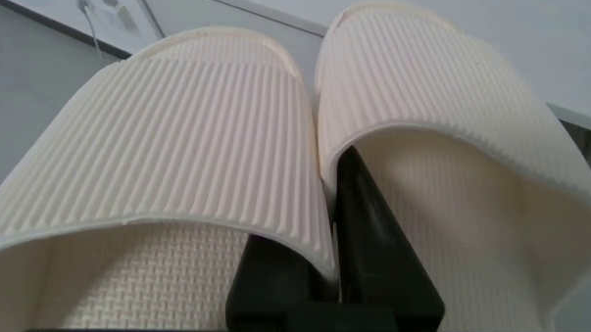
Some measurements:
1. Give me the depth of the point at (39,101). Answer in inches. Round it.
~54 in
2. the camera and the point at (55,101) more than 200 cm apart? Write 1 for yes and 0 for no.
0
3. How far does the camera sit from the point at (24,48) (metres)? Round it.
~1.43 m
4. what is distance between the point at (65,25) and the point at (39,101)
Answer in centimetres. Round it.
~38 cm
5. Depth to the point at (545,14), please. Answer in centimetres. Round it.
~29 cm
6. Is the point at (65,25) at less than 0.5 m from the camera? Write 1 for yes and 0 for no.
0
